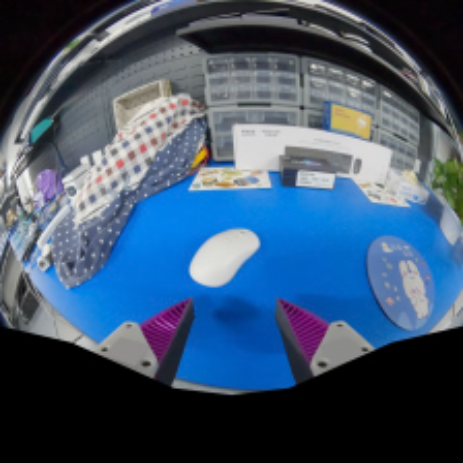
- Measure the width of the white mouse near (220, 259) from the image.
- approximately 5.6cm
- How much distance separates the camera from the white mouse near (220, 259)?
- approximately 24.2cm
